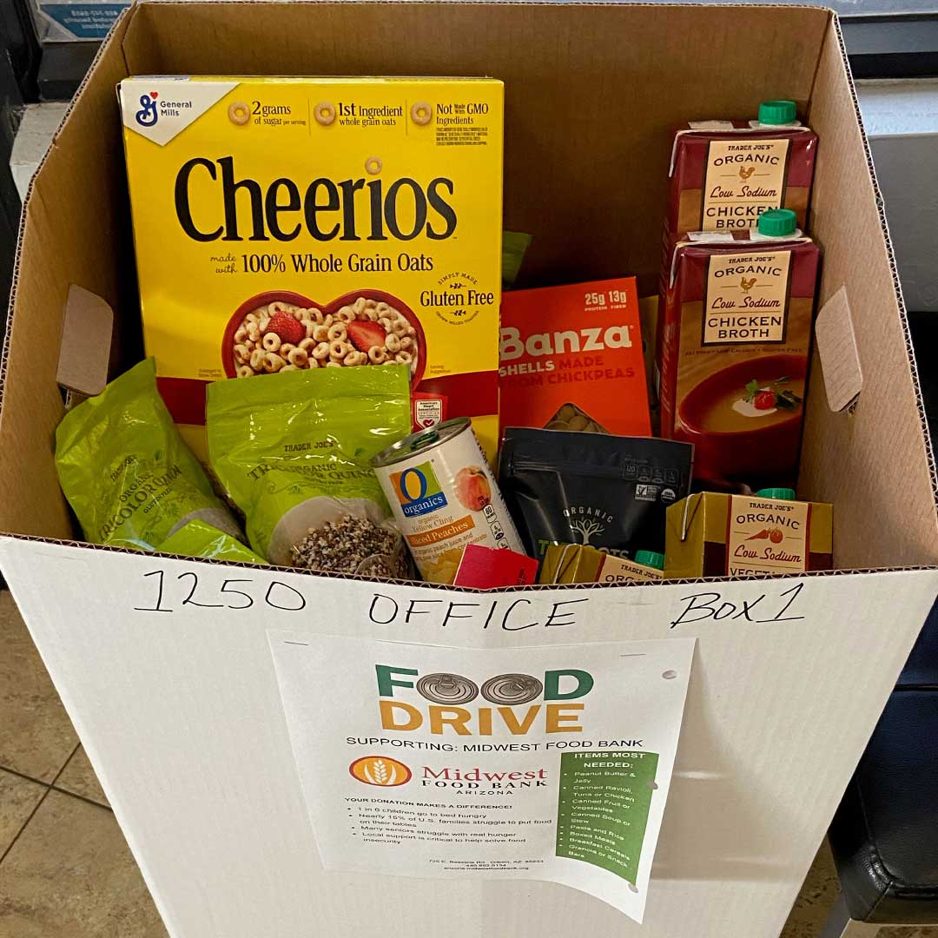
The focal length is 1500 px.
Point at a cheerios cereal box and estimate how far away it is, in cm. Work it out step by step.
Location: (319, 234)
Edge pixels: (130, 192), (499, 271)
Size in the image = sqrt((499 - 130)^2 + (271 - 192)^2) = 377 px
Physical size ≈ 26.2 cm
Distance from the camera = focal length * physical size / size in the image = 1500 * 26.2 / 377 = 104.2 cm
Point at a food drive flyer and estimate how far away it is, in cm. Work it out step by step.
Location: (485, 757)
Edge pixels: (291, 738), (670, 776)
Size in the image = sqrt((670 - 291)^2 + (776 - 738)^2) = 381 px
Physical size ≈ 21.1 cm
Distance from the camera = focal length * physical size / size in the image = 1500 * 21.1 / 381 = 83.1 cm
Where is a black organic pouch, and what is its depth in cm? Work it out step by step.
Location: (591, 489)
Edge pixels: (499, 483), (687, 492)
Size in the image = sqrt((687 - 499)^2 + (492 - 483)^2) = 188 px
Physical size ≈ 13.0 cm
Distance from the camera = focal length * physical size / size in the image = 1500 * 13.0 / 188 = 103.7 cm
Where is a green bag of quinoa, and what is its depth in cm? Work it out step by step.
Location: (312, 462)
Edge pixels: (278, 374), (354, 571)
Size in the image = sqrt((354 - 278)^2 + (571 - 374)^2) = 211 px
Physical size ≈ 14.6 cm
Distance from the camera = focal length * physical size / size in the image = 1500 * 14.6 / 211 = 103.8 cm
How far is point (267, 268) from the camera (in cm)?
105.0
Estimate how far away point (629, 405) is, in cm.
114.6
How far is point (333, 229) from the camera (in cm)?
104.0
